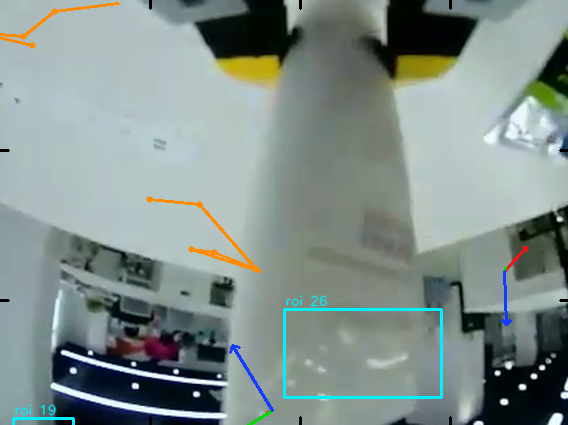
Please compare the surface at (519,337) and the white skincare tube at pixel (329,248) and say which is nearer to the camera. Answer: The white skincare tube at pixel (329,248).
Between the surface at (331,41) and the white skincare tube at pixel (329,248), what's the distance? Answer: About 6.5 cm.
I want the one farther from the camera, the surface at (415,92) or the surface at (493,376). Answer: The surface at (493,376).
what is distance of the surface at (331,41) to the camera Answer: About 7.7 cm.
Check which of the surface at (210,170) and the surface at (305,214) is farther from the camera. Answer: The surface at (210,170).
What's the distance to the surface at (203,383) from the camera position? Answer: About 456.2 cm.
